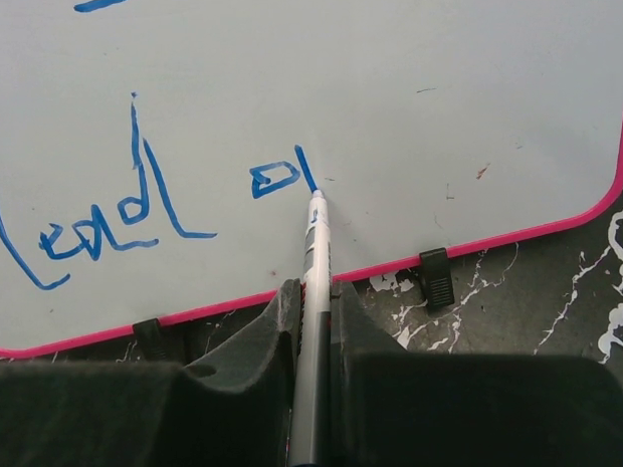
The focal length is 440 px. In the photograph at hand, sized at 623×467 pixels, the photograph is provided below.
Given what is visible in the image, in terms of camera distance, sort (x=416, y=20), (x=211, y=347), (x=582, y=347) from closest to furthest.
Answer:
(x=416, y=20) → (x=582, y=347) → (x=211, y=347)

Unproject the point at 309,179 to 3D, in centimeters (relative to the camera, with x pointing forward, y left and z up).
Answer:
(19.0, 0.0, 2.3)

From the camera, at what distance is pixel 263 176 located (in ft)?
0.623

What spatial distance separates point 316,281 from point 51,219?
136 mm

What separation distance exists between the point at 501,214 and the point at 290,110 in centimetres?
10.9

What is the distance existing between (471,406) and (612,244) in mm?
243

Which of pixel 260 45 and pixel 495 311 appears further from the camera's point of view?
pixel 495 311

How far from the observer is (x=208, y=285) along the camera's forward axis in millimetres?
224

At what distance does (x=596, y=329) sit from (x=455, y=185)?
10.9 centimetres

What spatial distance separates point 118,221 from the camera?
0.203m

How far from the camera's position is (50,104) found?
0.173 m

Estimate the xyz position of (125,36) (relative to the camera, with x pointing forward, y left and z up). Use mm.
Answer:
(159, 66, 70)

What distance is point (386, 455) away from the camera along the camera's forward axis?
3.3 centimetres

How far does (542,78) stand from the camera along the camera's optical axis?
16.5cm

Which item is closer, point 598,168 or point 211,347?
point 598,168

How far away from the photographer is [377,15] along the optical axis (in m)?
0.154

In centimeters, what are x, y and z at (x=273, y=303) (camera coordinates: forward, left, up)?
(11.8, 1.0, -1.9)

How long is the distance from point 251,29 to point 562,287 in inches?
7.68

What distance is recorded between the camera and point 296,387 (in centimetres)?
9.4

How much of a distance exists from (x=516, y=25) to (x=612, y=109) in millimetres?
57

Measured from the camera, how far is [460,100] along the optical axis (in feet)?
0.559

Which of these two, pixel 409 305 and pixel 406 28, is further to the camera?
pixel 409 305

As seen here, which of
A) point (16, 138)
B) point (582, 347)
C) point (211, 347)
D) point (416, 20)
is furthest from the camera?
point (211, 347)
